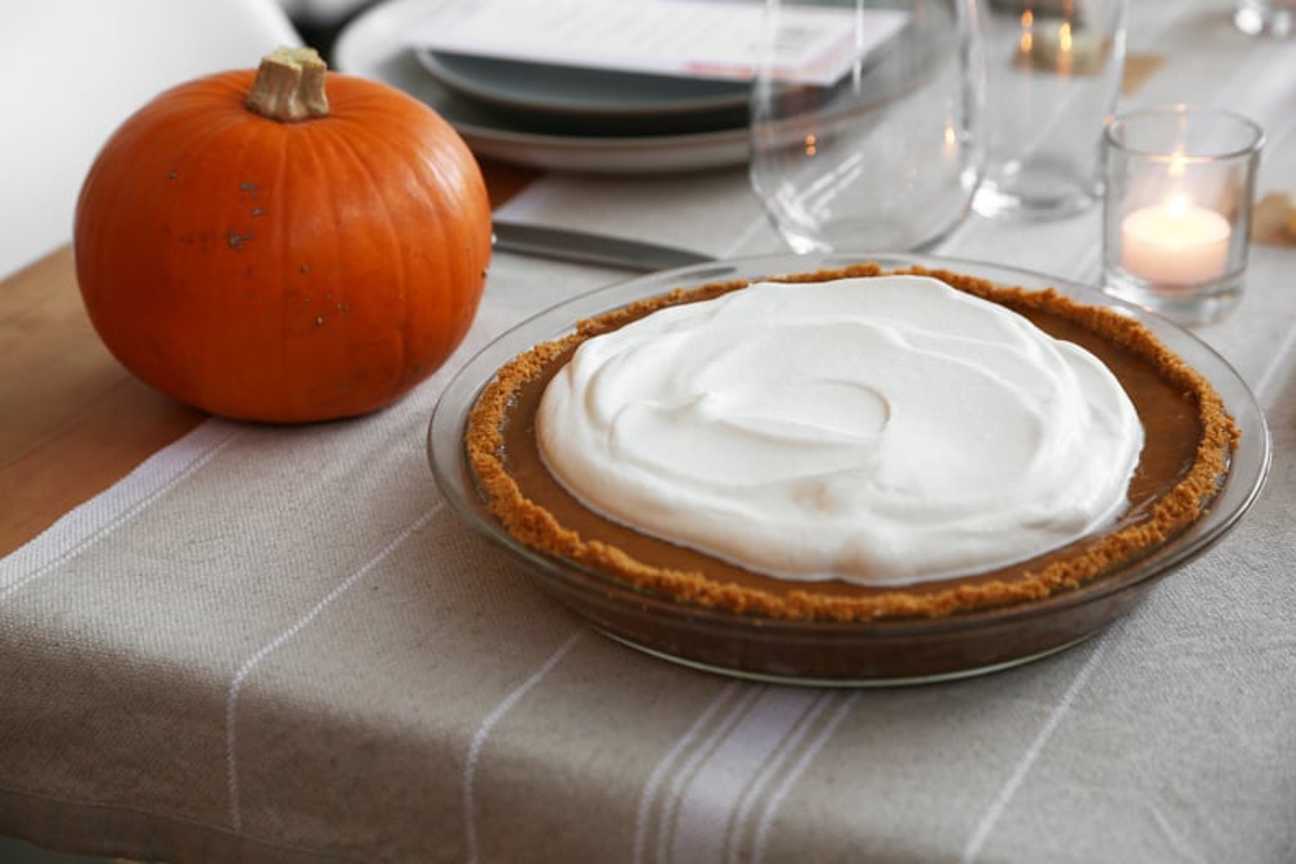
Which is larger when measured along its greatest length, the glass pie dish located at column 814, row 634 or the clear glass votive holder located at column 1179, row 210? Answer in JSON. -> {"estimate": "glass pie dish"}
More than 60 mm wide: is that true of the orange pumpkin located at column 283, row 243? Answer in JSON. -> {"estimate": true}
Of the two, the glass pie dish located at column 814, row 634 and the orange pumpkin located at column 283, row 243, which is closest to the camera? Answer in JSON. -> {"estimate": "glass pie dish"}
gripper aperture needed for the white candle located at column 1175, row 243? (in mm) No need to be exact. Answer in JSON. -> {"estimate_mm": 40}
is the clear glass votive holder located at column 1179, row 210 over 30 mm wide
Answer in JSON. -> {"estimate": true}
